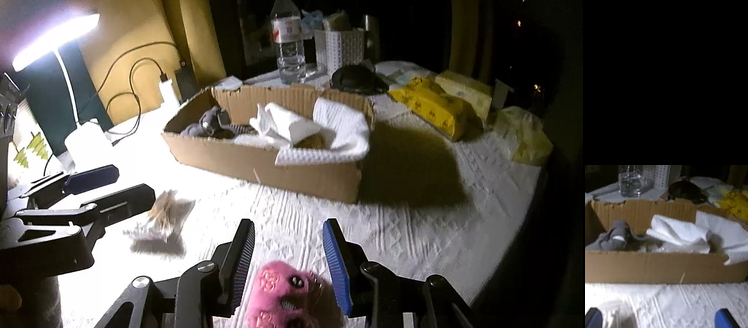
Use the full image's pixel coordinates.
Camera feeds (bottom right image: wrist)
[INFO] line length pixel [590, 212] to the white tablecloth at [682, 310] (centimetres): 21
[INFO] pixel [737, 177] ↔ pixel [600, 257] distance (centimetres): 88
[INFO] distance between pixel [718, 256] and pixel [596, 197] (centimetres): 37
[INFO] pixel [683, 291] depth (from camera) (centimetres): 25
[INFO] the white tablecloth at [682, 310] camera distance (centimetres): 23
